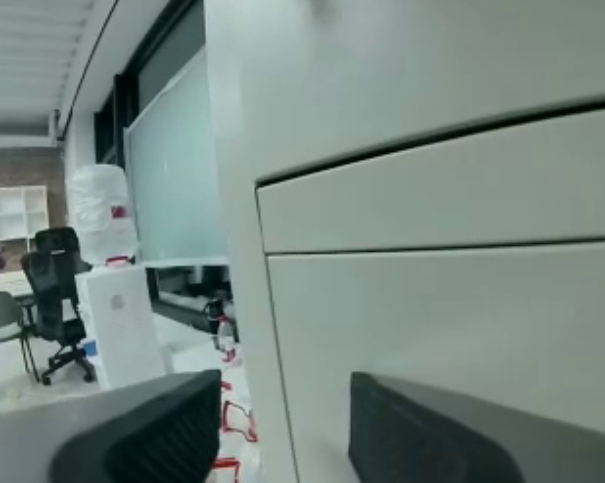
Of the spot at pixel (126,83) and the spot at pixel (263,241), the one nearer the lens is the spot at pixel (263,241).
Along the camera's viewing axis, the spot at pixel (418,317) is 8.7cm out.
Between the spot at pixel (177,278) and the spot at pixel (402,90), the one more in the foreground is the spot at pixel (402,90).
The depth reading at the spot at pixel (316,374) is 11.8cm.
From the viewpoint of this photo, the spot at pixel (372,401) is 9.1cm away.
